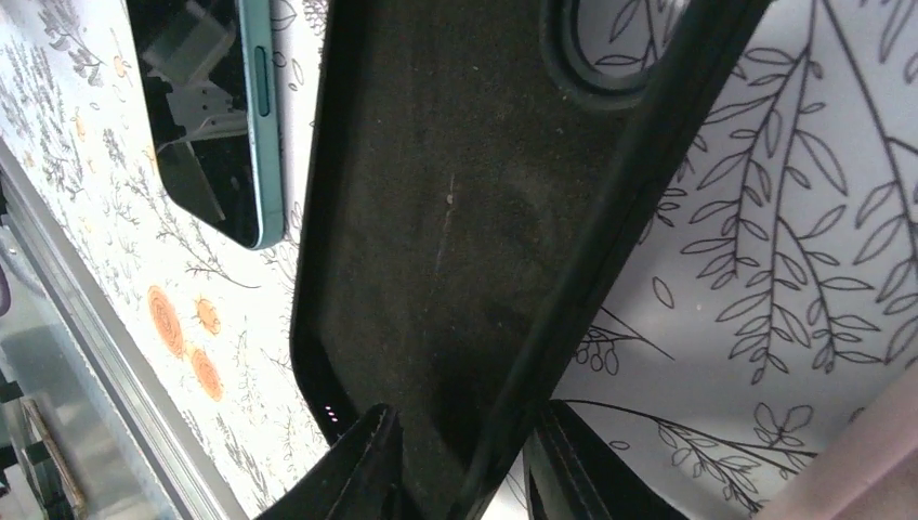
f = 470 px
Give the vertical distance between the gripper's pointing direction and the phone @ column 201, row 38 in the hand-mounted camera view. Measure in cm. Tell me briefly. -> 7.3 centimeters up in the tool frame.
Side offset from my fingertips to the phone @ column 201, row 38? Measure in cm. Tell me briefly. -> 7.5 centimeters to the left, approximately.
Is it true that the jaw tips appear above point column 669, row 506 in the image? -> Yes.
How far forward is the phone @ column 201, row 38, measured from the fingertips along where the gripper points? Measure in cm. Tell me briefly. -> 6.7 centimeters from the fingertips.
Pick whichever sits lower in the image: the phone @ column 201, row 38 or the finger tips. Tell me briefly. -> The finger tips are lower in the image.
